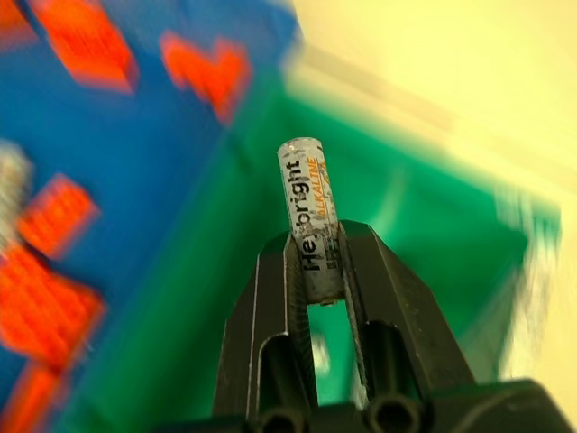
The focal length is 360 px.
What's the z-distance of the battery near (311, 207) from the camera? In m, please. Answer: About 0.096 m.
How long is the battery near (311, 207) from one end to the other? In m, please. Answer: Roughly 0.046 m at its longest.
Grasp planning: width of the battery near (311, 207)? In m, please. Answer: Looks like 0.012 m.
